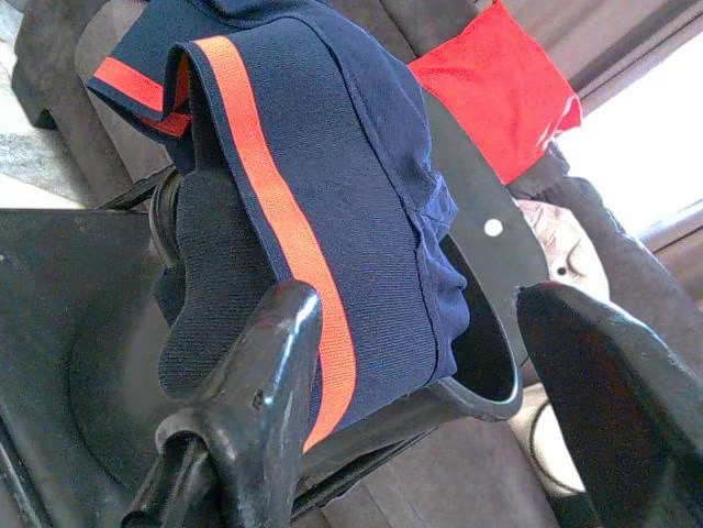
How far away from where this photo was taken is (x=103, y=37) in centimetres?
72.2

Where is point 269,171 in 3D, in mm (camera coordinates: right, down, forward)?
(-33, -36, 181)

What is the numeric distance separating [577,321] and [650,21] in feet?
4.244

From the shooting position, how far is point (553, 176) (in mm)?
1008

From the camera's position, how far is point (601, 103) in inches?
44.51

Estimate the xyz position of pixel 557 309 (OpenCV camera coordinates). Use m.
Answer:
(0.041, 0.010, 0.089)

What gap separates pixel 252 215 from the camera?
0.552 feet

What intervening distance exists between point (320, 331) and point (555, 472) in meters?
0.922

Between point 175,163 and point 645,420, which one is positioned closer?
point 645,420

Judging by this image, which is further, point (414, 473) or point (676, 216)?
point (676, 216)

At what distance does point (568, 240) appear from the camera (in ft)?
3.142

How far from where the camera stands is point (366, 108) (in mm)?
211

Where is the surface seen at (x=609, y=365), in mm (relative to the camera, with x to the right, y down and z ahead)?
(41, 17, 70)

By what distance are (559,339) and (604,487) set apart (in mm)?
27

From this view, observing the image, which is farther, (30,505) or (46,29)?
(46,29)

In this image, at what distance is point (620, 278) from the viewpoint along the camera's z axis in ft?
3.228

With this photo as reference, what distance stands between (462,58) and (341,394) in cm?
96.9

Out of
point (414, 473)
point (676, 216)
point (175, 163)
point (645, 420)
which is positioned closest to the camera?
point (645, 420)

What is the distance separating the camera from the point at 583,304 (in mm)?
83

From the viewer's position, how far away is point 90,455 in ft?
1.132

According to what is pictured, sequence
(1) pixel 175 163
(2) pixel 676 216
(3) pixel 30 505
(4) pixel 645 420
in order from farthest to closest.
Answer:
1. (2) pixel 676 216
2. (3) pixel 30 505
3. (1) pixel 175 163
4. (4) pixel 645 420

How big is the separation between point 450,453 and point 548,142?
26.48 inches

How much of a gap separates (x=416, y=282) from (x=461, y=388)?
104 mm
